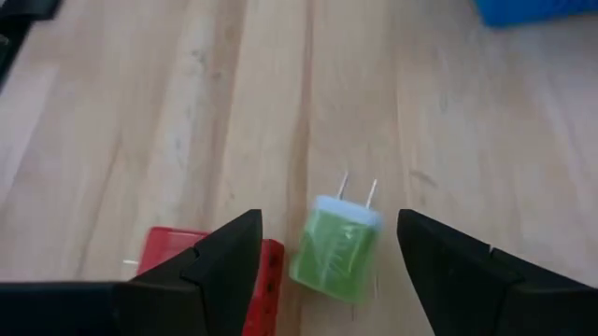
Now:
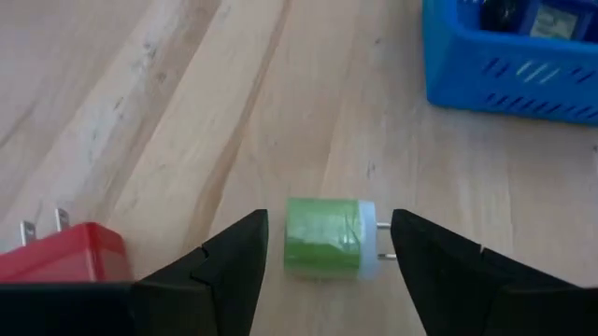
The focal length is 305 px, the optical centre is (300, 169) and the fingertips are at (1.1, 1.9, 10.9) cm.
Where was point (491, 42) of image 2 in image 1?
out of view
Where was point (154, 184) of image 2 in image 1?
[244, 173]
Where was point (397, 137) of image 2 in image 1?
[462, 71]
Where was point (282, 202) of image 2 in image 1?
[366, 162]
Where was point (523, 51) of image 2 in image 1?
out of view
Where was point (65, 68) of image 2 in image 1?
[134, 94]
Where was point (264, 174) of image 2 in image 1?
[341, 141]
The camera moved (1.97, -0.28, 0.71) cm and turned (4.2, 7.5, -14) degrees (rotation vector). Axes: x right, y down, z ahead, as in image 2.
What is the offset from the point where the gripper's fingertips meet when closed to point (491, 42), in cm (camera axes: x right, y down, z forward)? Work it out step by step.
Match in image 1: out of view, so can't triangulate
Depth: about 12.0 cm
Right of the camera = (x - centre x) * depth / focal length = (491 - 300) * 12.0 / 305 = 7.5 cm
Down from the camera = (y - centre y) * depth / focal length = (42 - 169) * 12.0 / 305 = -5.0 cm
Offset = (right, down, depth) - fingertips = (7.5, -5.0, 12.0) - (1.1, 1.9, 10.9) = (6.4, -6.9, 1.1) cm
Would closing now pinch that exact spot? no
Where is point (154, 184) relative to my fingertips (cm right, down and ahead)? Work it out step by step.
Match in image 1: (244, 173)
Lens distortion: small
With the camera's turn undone = (244, 173) rotated by (-4.2, -7.5, 14) degrees = (200, 177)
Disparity in x = 200 - 154 = 46 px
Pixels from centre = 200 - 300 = -100 px
Depth = (focal length * move right - pixels from centre * move ahead) / disparity = (305 * 1.97 - (-100) * 0.71) / 46 = (600.85 - (-71)) / 46 = 671.85 / 46 = 14.6 cm
Right of the camera = (x - centre x) * depth / focal length = (154 - 300) * 14.6 / 305 = -7.0 cm
Down from the camera = (y - centre y) * depth / focal length = (184 - 169) * 14.6 / 305 = 0.7 cm
Offset = (right, down, depth) - fingertips = (-7.0, 0.7, 14.6) - (1.1, 1.9, 10.9) = (-8.1, -1.2, 3.7) cm
Would closing now pinch that exact spot? no
